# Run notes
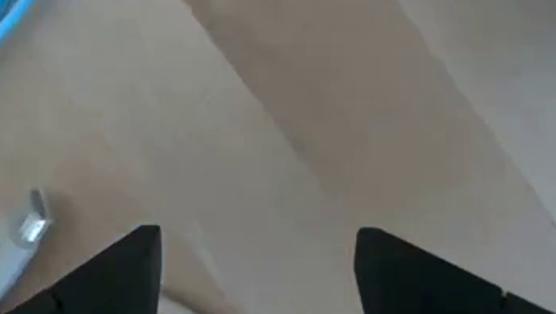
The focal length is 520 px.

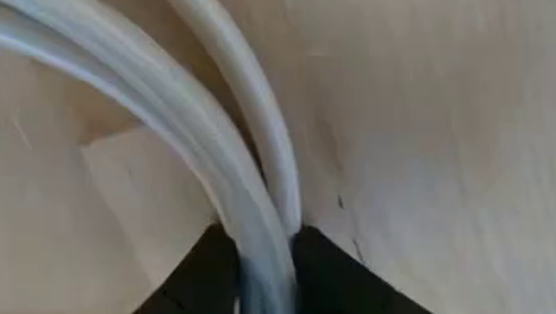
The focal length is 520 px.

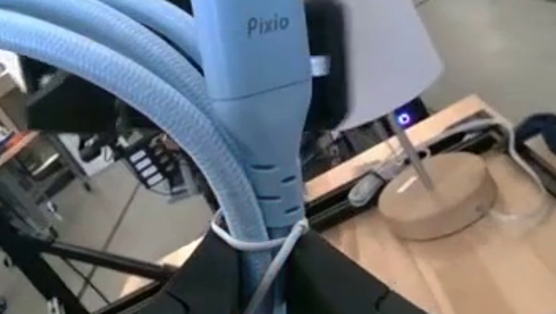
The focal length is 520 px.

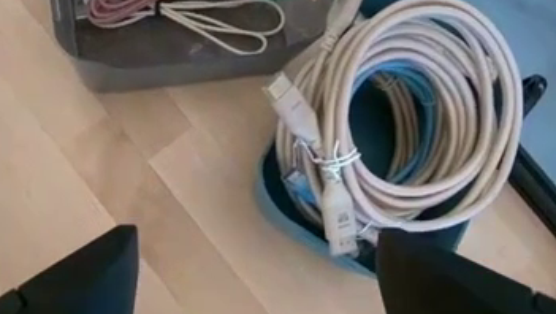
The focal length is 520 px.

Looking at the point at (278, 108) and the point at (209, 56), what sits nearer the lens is the point at (278, 108).
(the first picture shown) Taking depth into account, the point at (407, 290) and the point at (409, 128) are 7 cm apart.
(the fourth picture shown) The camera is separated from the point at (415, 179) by 36 cm.
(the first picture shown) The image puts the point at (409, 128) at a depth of 15 cm.
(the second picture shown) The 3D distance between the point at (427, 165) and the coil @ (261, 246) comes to 3 cm.
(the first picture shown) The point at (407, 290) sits 9 cm from the camera.
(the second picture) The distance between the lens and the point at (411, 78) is 9 cm.
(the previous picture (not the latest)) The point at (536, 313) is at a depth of 48 cm.
